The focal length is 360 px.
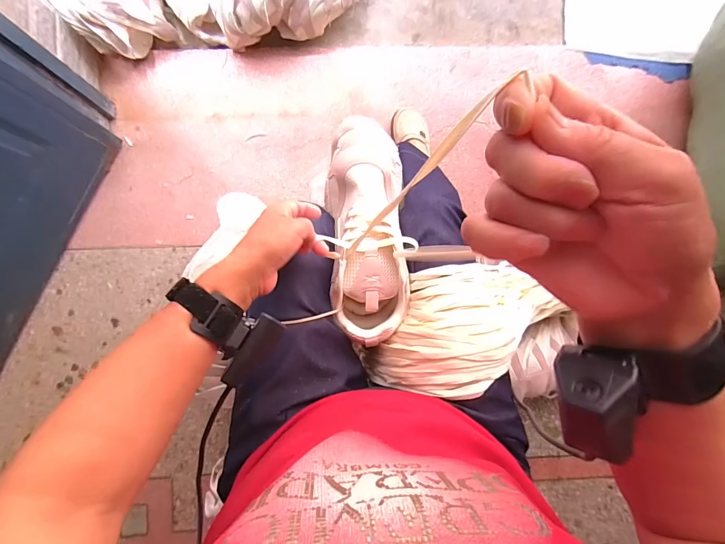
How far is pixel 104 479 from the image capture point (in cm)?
22.3

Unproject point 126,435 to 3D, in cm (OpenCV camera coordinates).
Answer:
(-15.8, 10.9, 23.8)

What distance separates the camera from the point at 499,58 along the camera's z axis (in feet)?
3.050

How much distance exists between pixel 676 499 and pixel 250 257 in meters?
0.325

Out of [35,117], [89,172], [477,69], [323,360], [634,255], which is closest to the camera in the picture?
[634,255]

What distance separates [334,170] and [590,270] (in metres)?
0.360

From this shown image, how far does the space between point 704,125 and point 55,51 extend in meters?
1.451

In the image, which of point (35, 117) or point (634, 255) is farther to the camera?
point (35, 117)

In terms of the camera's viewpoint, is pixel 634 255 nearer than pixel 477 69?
Yes

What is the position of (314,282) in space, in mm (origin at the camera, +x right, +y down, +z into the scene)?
(-58, 13, 432)

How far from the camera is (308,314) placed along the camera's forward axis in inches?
16.74

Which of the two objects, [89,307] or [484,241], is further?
[89,307]

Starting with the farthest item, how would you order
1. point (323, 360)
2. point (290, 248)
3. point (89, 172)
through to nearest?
1. point (89, 172)
2. point (323, 360)
3. point (290, 248)

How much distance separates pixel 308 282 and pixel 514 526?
31.4 cm

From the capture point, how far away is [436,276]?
1.451 ft

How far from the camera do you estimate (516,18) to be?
96.7 cm

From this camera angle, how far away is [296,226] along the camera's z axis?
1.123ft

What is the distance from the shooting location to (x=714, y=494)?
0.618 feet

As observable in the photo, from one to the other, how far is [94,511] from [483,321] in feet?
1.236

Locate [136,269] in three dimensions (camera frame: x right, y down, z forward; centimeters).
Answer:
(-53.5, -0.7, 84.6)

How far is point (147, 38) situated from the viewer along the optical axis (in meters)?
0.878

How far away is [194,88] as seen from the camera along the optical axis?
897 millimetres

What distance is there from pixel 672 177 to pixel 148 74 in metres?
1.114
